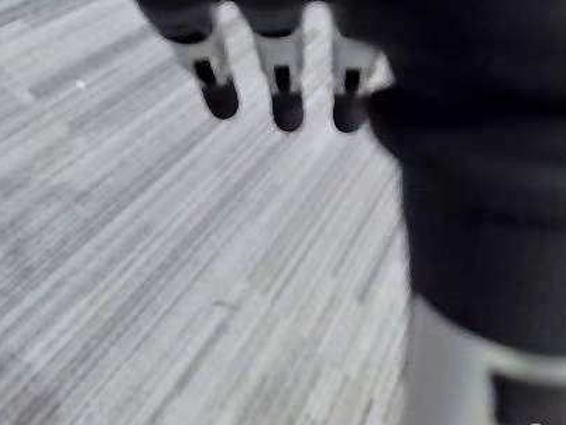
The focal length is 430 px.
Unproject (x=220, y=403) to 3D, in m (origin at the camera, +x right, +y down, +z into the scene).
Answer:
(-0.079, 0.243, 0.562)

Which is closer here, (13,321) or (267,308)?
(13,321)

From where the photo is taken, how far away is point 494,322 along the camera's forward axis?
0.265 ft

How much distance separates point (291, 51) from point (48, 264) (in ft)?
1.633

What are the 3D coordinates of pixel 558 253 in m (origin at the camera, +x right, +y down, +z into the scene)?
(0.046, 0.007, 0.070)

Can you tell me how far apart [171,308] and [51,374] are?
0.482 ft

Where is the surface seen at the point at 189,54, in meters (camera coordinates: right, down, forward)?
(-0.027, -0.045, 0.120)

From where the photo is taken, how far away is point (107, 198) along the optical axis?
1.891ft

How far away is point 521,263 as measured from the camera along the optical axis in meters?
0.073

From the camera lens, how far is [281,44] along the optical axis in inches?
4.71

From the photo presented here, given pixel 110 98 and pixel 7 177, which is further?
pixel 110 98

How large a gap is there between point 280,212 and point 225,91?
0.551 metres

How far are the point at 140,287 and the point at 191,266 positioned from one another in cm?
7.2

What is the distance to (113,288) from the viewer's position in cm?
54.4

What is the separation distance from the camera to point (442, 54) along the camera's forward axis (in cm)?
6.4

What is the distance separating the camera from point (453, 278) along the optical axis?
82 mm

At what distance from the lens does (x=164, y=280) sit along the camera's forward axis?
0.576 metres

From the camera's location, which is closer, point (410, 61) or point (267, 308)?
point (410, 61)

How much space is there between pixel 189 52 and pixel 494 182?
89 millimetres

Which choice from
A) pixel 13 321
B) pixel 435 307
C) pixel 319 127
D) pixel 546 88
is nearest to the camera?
pixel 546 88

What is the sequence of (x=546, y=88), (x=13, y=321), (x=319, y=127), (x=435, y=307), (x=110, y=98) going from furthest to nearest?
(x=319, y=127) > (x=110, y=98) > (x=13, y=321) > (x=435, y=307) > (x=546, y=88)

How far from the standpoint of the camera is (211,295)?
598 mm

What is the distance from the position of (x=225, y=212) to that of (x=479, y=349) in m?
0.577
